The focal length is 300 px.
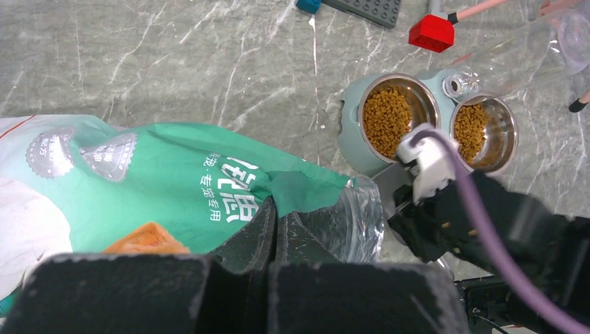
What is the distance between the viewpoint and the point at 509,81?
0.391 m

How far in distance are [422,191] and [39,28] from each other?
485 mm

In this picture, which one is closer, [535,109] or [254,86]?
[254,86]

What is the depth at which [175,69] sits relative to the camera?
1.318ft

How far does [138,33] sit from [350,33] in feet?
1.005

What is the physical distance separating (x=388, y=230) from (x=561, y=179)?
395 mm

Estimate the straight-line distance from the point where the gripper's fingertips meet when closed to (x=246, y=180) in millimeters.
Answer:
28

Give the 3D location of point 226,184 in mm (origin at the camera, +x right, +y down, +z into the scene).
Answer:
(-38, 8, 167)

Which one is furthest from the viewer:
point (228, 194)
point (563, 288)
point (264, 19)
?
point (264, 19)

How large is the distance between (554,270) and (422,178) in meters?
0.122

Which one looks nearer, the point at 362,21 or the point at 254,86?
the point at 254,86

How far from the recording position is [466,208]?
230 mm

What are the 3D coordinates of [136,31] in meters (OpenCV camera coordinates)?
(-0.208, -0.180, 0.391)

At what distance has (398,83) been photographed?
441 mm

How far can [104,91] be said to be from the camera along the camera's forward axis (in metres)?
0.378

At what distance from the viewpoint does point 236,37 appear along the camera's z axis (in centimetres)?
42.6

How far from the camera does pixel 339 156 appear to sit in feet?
1.502

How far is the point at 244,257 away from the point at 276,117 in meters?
0.371

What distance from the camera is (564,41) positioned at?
302 mm

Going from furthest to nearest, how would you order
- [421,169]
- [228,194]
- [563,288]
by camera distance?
[421,169] → [563,288] → [228,194]

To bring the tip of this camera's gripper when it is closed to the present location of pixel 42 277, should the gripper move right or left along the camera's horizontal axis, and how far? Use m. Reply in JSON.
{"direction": "left", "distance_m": 0.022}

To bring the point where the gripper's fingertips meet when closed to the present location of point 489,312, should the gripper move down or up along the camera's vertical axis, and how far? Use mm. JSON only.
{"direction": "down", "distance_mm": 225}

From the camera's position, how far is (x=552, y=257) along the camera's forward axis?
8.67 inches

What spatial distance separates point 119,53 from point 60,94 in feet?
0.284

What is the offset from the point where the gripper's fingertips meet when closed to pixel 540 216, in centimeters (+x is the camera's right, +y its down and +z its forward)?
(17.3, 1.5, 5.2)

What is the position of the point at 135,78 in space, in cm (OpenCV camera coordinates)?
(-20.7, -11.7, 38.8)

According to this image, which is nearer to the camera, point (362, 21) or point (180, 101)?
point (180, 101)
